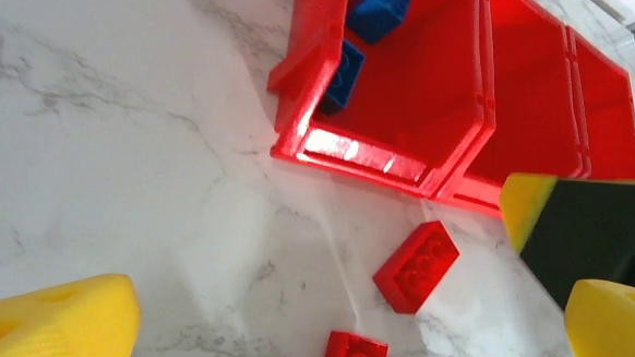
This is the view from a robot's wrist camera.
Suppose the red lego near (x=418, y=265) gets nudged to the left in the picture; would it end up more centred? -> yes
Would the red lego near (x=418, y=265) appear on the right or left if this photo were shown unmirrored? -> right
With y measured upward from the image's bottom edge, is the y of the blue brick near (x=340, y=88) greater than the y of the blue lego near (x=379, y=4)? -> no
